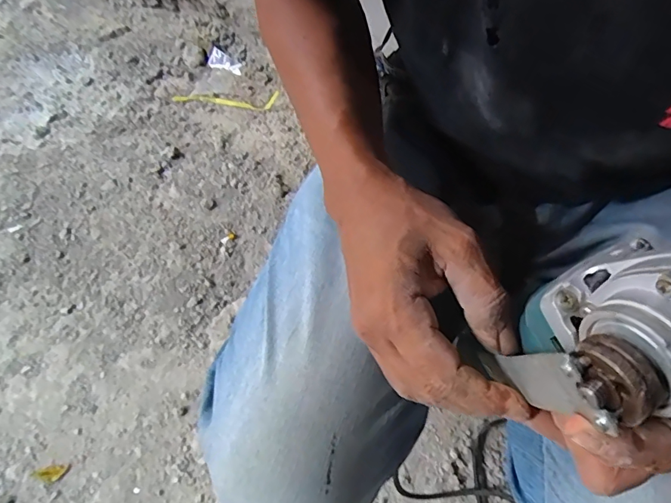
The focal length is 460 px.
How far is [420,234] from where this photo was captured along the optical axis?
9.09 inches

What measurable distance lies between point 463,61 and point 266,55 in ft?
3.02

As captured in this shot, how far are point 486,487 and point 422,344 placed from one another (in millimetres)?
465

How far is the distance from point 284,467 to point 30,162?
922mm

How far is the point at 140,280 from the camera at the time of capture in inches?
30.94

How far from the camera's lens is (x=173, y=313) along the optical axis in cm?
74.9

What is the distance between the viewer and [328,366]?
0.30 m

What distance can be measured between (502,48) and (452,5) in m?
0.04

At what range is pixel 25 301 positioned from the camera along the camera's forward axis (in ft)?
2.60

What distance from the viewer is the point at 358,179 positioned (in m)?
0.26

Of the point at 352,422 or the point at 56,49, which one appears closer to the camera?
the point at 352,422

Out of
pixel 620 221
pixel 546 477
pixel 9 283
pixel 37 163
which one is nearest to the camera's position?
pixel 546 477

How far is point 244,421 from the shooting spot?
295 millimetres

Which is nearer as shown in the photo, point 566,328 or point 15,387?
point 566,328

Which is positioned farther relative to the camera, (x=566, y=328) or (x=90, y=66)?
(x=90, y=66)

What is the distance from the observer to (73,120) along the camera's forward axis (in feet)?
3.37

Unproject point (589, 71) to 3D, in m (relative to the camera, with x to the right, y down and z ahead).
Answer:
(0.132, -0.093, 0.228)

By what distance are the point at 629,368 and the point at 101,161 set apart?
98.1 cm

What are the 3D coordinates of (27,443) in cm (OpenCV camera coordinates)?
(-41.6, 25.9, 67.9)

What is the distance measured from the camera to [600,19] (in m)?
0.20

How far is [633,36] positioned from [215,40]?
1066mm

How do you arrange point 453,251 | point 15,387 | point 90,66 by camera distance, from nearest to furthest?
point 453,251, point 15,387, point 90,66

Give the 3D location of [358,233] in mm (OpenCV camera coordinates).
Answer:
(13, -10, 250)
